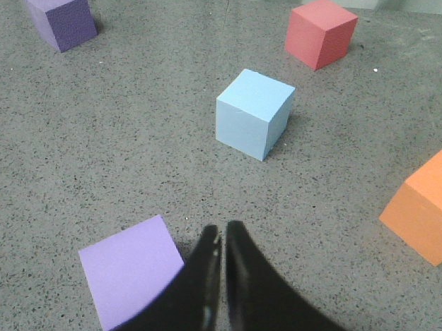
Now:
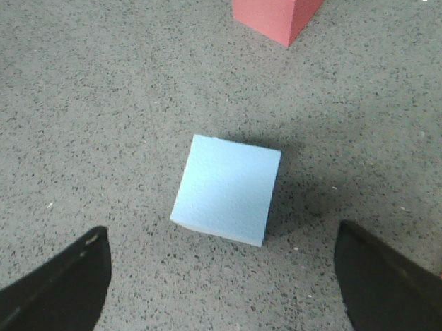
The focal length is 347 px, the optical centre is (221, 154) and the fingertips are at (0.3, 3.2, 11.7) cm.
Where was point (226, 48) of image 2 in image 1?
[274, 61]
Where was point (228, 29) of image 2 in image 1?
[278, 53]
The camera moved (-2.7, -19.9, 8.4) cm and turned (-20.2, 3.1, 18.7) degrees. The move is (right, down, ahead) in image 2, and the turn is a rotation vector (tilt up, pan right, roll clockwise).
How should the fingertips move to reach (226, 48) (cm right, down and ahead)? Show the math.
In image 1: (274, 61)
Lens distortion: small
Corrected for the turn = (274, 61) rotated by (20.2, -3.1, -18.7) degrees = (202, -100)
Disparity in y = -100 - 48 = -148 px
Pixels from centre = -100 - 154 = -254 px
Depth = (focal length * move down - pixels from centre * move ahead) / disparity = (347 * (-19.9) - (-254) * 8.4) / (-148) = (-6905.3 - (-2133.6)) / (-148) = -4771.7 / (-148) = 32.2 cm
Right of the camera = (x - centre x) * depth / focal length = (226 - 221) * 32.2 / 347 = 0.5 cm
Down from the camera = (y - centre y) * depth / focal length = (48 - 154) * 32.2 / 347 = -9.8 cm
From the fingertips = (right, down, depth) - fingertips = (0.5, -9.8, 32.2) - (0.3, 3.2, 11.7) = (0.2, -13.0, 20.5) cm
Between the fingers? no
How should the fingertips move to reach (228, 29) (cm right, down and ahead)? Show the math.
In image 1: (278, 53)
Lens distortion: small
Corrected for the turn = (278, 53) rotated by (20.2, -3.1, -18.7) degrees = (204, -112)
Disparity in y = -112 - 29 = -141 px
Pixels from centre = -112 - 154 = -266 px
Depth = (focal length * move down - pixels from centre * move ahead) / disparity = (347 * (-19.9) - (-266) * 8.4) / (-141) = (-6905.3 - (-2234.4)) / (-141) = -4670.9 / (-141) = 33.1 cm
Right of the camera = (x - centre x) * depth / focal length = (228 - 221) * 33.1 / 347 = 0.7 cm
Down from the camera = (y - centre y) * depth / focal length = (29 - 154) * 33.1 / 347 = -11.9 cm
From the fingertips = (right, down, depth) - fingertips = (0.7, -11.9, 33.1) - (0.3, 3.2, 11.7) = (0.4, -15.1, 21.4) cm
Between the fingers? no
